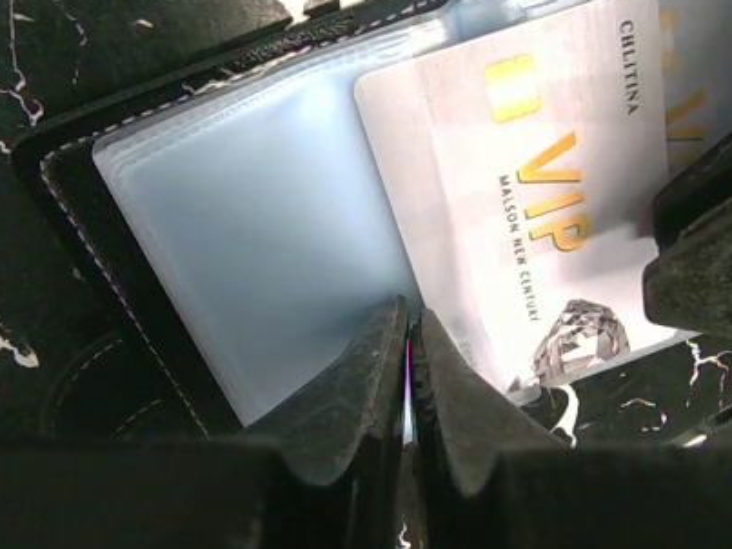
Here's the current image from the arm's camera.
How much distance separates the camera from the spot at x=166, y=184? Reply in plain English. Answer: Depth: 4.7 inches.
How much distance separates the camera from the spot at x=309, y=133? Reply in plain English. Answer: Depth: 4.8 inches.
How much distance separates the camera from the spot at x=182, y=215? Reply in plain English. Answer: Depth: 4.8 inches.
